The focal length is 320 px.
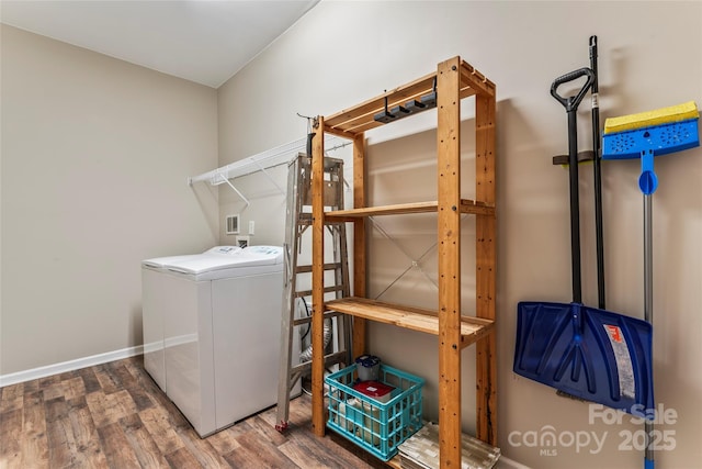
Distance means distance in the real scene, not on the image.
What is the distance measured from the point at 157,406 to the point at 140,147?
229 centimetres

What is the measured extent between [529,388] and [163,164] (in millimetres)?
3455

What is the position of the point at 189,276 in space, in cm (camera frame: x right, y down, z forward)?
(-92, 24, 182)

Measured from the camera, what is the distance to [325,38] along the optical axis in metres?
2.23

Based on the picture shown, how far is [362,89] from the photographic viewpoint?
6.52 feet

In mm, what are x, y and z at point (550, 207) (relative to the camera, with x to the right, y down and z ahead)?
(803, -111, 1289)

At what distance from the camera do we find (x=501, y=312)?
1.42 metres

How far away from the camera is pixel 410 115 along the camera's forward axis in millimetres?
1601

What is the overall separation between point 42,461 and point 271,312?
1.29 metres

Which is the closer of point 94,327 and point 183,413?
point 183,413

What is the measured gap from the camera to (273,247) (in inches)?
92.5

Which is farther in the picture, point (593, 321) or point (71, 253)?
point (71, 253)

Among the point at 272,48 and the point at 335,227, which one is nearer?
the point at 335,227

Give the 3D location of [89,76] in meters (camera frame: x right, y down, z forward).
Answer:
(-2.27, -1.37, 2.77)

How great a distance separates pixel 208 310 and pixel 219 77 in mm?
2595

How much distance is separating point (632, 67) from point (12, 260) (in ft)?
12.7

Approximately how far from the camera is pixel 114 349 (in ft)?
9.45

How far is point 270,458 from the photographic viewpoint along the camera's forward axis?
62.2 inches

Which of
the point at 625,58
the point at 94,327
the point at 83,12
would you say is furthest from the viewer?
the point at 94,327

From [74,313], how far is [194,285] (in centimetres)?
178

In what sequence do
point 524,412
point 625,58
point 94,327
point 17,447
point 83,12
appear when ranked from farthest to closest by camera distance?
point 94,327
point 83,12
point 17,447
point 524,412
point 625,58

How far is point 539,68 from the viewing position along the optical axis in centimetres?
131

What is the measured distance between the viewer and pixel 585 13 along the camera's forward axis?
1.19 metres
